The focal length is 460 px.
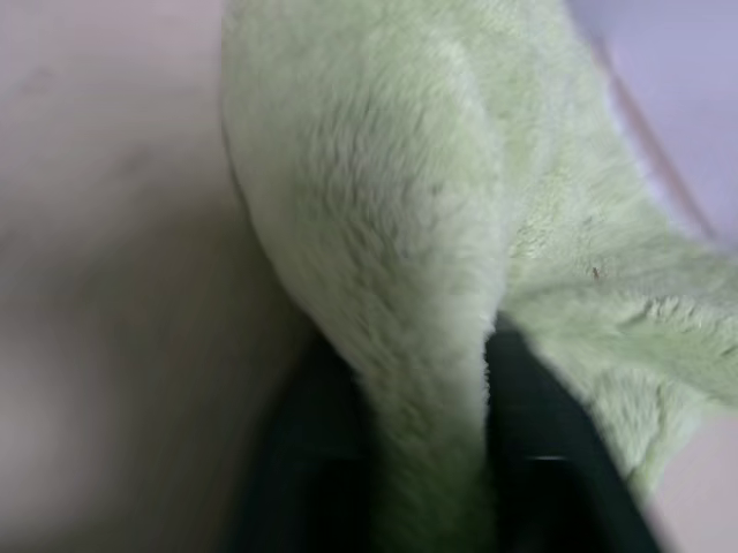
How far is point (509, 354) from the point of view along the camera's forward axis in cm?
6.4

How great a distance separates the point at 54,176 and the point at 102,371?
0.036 m

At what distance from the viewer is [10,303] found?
0.221ft

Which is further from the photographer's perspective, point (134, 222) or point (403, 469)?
point (134, 222)

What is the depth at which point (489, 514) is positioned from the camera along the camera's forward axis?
0.060 meters

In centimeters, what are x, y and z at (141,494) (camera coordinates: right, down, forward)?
(-3.5, 3.3, 6.9)

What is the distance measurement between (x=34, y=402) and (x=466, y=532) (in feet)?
0.209

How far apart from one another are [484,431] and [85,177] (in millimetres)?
80

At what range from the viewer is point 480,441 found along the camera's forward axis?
0.199 feet

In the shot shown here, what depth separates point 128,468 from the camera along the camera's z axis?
2.73 inches

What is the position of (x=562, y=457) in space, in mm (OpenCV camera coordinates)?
(24, 23, 57)

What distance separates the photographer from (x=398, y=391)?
0.061 m

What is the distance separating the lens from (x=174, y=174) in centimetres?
8.9

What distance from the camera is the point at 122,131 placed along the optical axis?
0.088 metres

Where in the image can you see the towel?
(381, 232)

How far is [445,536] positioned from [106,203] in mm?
78

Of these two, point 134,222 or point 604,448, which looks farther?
point 134,222
